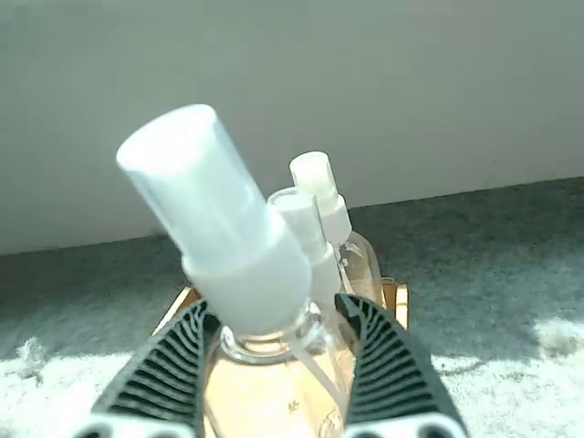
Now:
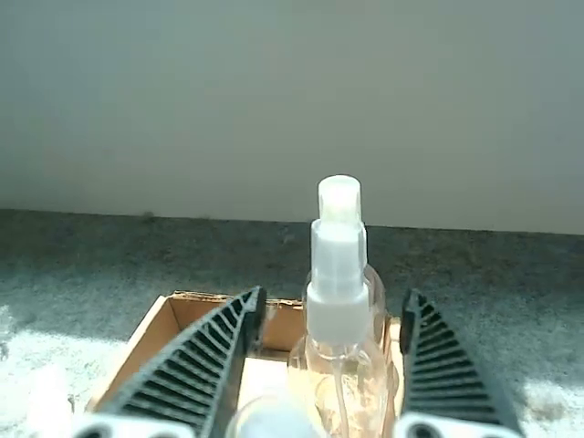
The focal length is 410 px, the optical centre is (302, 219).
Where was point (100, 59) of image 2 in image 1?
[84, 93]
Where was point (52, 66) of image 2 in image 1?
[42, 108]
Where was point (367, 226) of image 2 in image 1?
[365, 207]
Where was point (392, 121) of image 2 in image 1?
[368, 100]
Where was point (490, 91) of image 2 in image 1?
[456, 52]
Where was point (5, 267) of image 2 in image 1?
[30, 304]
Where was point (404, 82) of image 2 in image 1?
[372, 59]
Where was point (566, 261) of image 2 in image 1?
[564, 204]
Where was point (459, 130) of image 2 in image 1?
[434, 95]
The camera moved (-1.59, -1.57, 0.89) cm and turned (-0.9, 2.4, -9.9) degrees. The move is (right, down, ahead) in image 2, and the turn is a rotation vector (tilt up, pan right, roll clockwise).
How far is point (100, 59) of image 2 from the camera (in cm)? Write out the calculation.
Match in image 1: (84, 93)
Lens distortion: small
With the camera's turn undone = (84, 93) rotated by (0.9, -2.4, 9.9) degrees = (87, 45)
Disparity in y = 45 − 59 = -14 px
Pixels from centre = 45 − 219 = -174 px
Depth = (focal length × move down − pixels from centre × move ahead) / disparity = (410 × (-1.57) − (-174) × 0.89) / (-14) = (-643.7 − (-154.86)) / (-14) = -488.84 / (-14) = 34.9 cm
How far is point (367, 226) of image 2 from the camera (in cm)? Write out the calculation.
Match in image 1: (365, 207)
Lens distortion: small
With the camera's turn undone = (365, 207) rotated by (0.9, -2.4, 9.9) degrees = (349, 210)
Disparity in x = 349 − 367 = -18 px
Pixels from centre = 349 − 302 = 47 px
Depth = (focal length × move right − pixels from centre × move ahead) / disparity = (410 × (-1.59) − 47 × 0.89) / (-18) = (-651.9 − 41.83) / (-18) = -693.73 / (-18) = 38.5 cm
